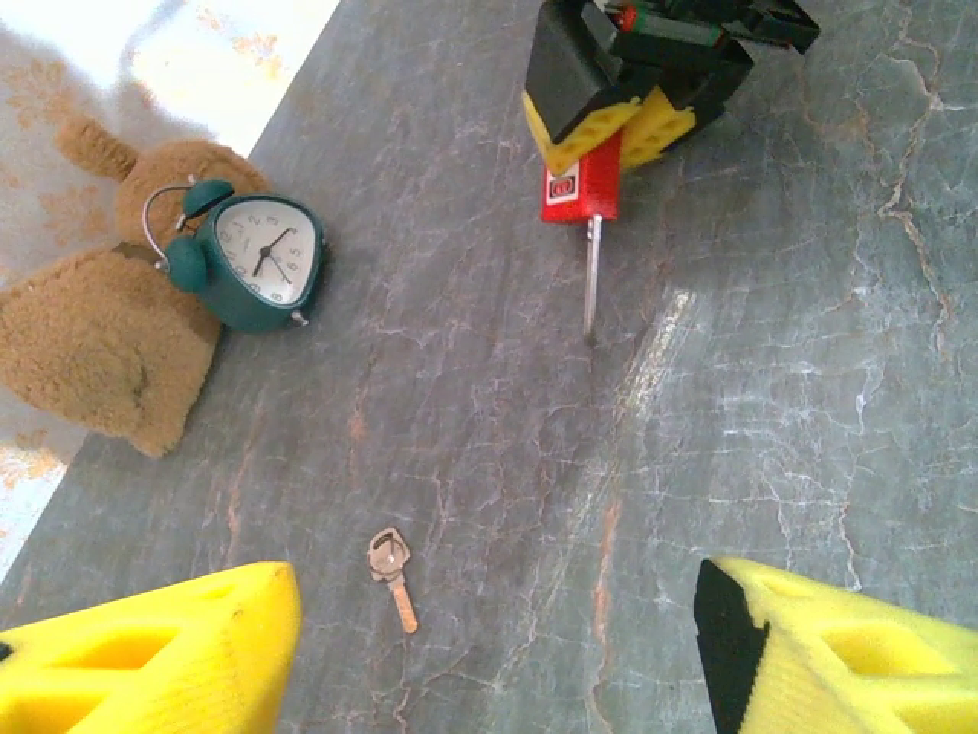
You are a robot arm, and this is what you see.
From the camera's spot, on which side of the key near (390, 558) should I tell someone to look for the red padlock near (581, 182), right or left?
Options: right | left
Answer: right
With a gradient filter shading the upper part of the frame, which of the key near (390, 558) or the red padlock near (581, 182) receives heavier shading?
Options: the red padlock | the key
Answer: the red padlock
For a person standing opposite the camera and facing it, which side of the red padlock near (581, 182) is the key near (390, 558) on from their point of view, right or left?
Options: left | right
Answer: right
